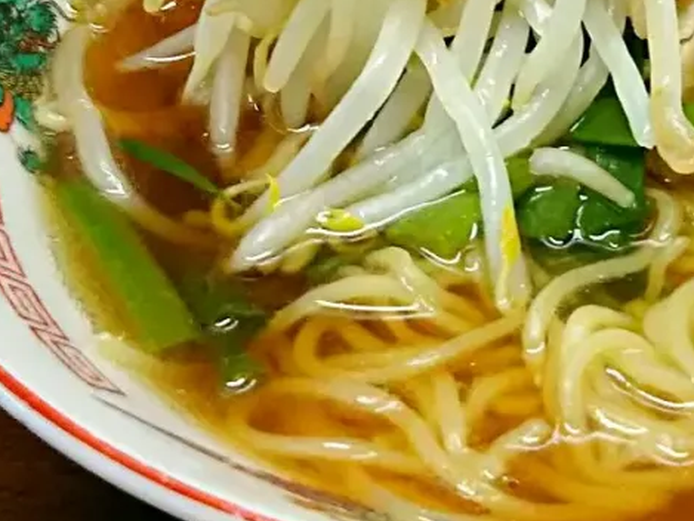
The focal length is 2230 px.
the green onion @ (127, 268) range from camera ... 32 centimeters.
